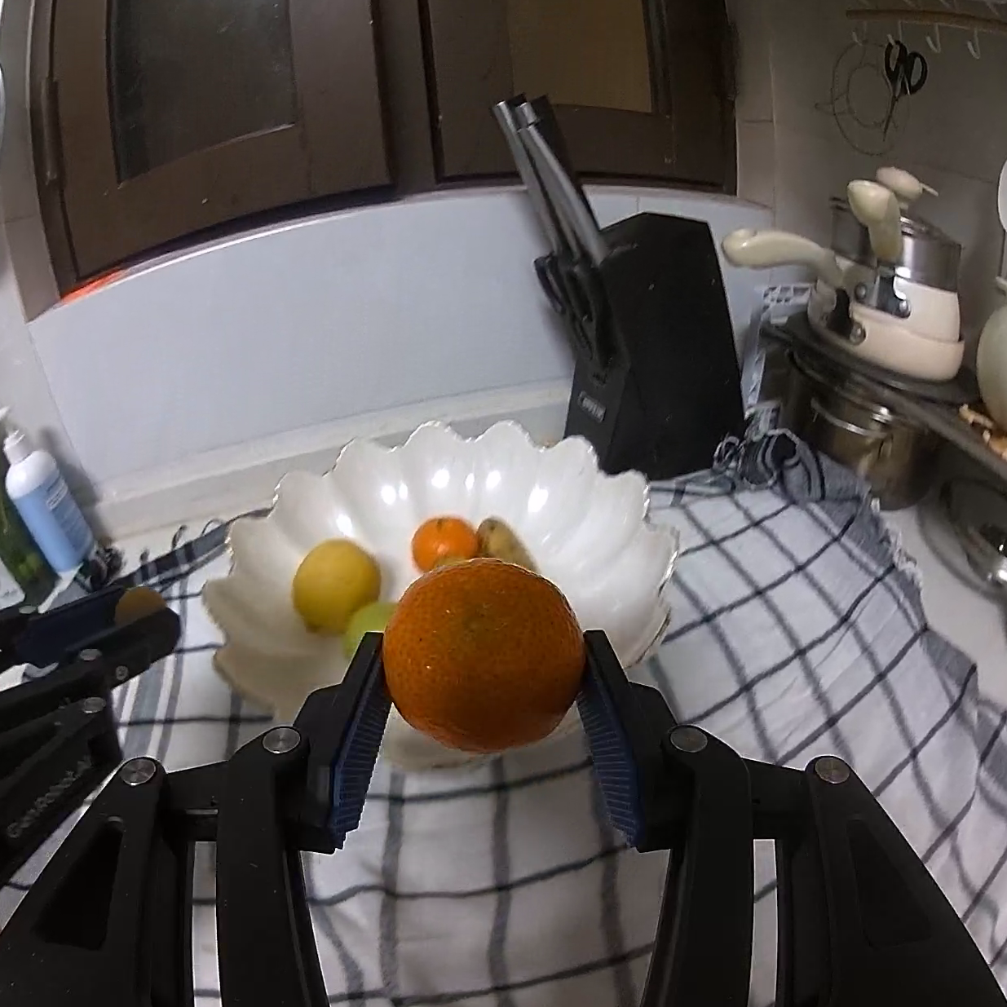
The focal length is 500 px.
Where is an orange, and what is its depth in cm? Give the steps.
Location: (482, 655)
Endpoints: (385, 680), (581, 631)
Span in the image = √((581 − 385)² + (680 − 631)²) = 202 px
True span ≈ 4.2 cm
Depth = focal length × true span ÷ span in the image = 500 × 4.2 ÷ 202 = 10.4 cm
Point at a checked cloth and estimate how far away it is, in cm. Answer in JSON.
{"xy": [486, 887], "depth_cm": 19.1}
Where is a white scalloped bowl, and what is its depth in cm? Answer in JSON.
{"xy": [590, 537], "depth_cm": 34.6}
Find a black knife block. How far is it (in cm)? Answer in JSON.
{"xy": [659, 408], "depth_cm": 39.0}
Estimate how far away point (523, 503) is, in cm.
38.2
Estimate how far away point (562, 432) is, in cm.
50.5
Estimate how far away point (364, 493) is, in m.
0.391
